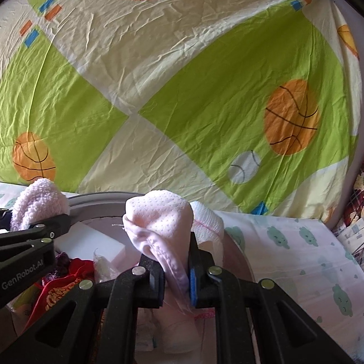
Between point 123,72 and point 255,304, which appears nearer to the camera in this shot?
point 255,304

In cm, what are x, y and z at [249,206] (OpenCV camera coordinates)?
(14.6, 5.1, 35.0)

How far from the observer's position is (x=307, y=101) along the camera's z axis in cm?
24.9

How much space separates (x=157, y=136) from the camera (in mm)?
296

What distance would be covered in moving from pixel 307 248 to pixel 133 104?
415mm

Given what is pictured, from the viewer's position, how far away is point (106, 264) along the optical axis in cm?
12.8

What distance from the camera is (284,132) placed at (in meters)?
0.281

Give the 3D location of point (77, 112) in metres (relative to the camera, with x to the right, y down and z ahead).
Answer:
(-0.182, -0.127, 0.245)

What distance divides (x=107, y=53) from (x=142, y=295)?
31.6 centimetres

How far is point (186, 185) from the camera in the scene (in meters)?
0.338

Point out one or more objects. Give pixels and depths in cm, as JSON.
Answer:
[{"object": "dotted pink sock", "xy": [161, 221], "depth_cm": 9.5}, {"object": "round grey basin", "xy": [105, 200], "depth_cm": 23.2}]

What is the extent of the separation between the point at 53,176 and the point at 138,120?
9.44 inches

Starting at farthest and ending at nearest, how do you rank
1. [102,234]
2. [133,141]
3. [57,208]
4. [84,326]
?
[133,141]
[102,234]
[57,208]
[84,326]

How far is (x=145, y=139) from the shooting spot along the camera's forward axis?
29.7 centimetres

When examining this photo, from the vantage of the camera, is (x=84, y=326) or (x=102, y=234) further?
(x=102, y=234)

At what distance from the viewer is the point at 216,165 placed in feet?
1.045

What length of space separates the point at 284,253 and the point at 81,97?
0.445 metres

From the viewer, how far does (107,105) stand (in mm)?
249
